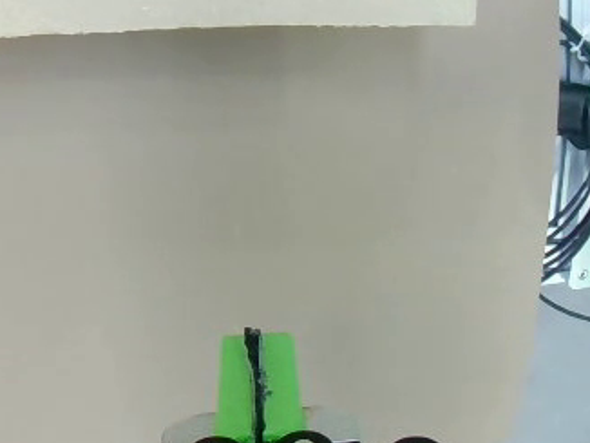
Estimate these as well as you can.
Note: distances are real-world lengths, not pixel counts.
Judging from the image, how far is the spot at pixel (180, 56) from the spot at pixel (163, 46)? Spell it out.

eleven millimetres

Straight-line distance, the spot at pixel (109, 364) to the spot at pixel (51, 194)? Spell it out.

one hundred twenty-four millimetres

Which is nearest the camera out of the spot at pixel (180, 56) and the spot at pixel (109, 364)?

the spot at pixel (180, 56)

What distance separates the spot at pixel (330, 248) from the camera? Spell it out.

four hundred two millimetres

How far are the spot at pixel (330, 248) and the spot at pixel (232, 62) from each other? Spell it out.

one hundred twenty-eight millimetres

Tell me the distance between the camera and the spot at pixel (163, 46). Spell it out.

three hundred forty-three millimetres

